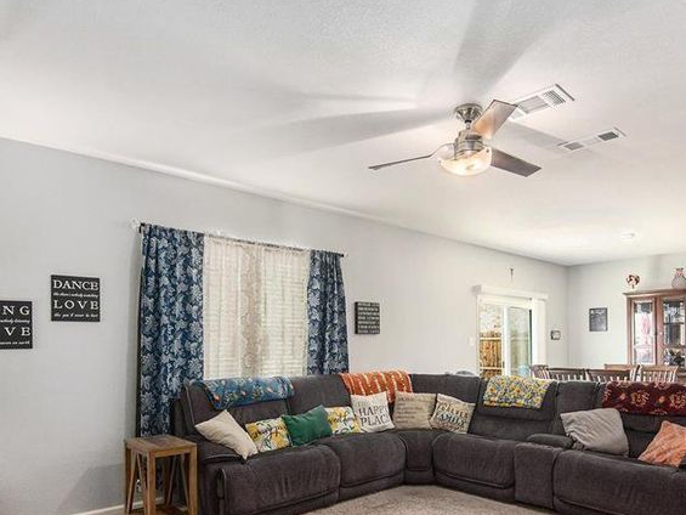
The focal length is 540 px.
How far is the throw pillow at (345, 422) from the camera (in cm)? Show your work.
Opposite edges: (325, 409), (361, 430)
Physical span ~ 37.6 cm
Span in pixels = sqrt((361 - 325)**2 + (430 - 409)**2) = 42 px
Distance = focal length * physical span / span in pixels = 540 * 37.6 / 42 = 483.4 cm
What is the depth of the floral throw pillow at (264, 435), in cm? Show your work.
Opposite edges: (247, 433), (286, 424)
Physical span ~ 31.0 cm
Span in pixels = sqrt((286 - 247)**2 + (433 - 424)**2) = 40 px
Distance = focal length * physical span / span in pixels = 540 * 31.0 / 40 = 418.5 cm
